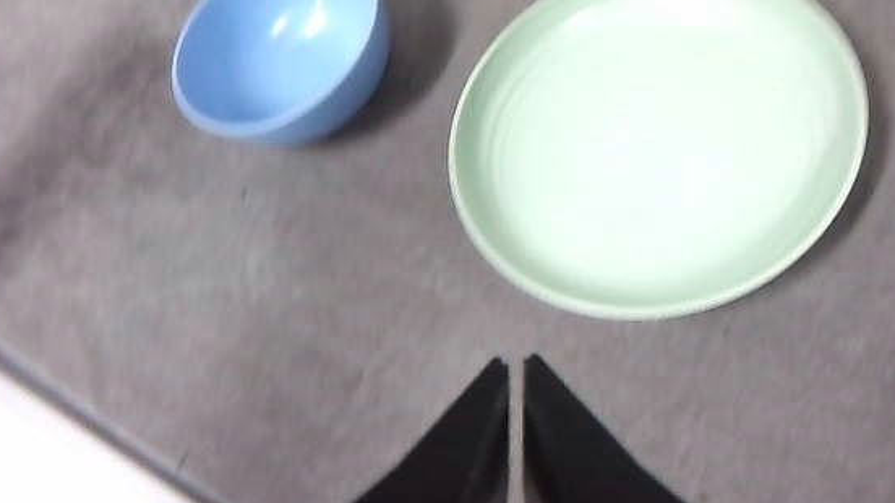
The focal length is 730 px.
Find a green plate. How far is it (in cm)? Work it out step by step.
Position in the image: (659, 130)
Endpoints: (451, 136), (865, 136)
Size in the image = 865 - 451 = 414 px
Real size ≈ 19.9 cm
Distance from the camera = focal length * real size / size in the image = 730 * 19.9 / 414 = 35.1 cm
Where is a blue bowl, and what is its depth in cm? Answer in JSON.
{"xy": [281, 52], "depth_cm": 47.8}
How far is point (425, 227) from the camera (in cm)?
40.0
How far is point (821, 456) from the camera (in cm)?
29.6
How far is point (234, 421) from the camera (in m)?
0.387
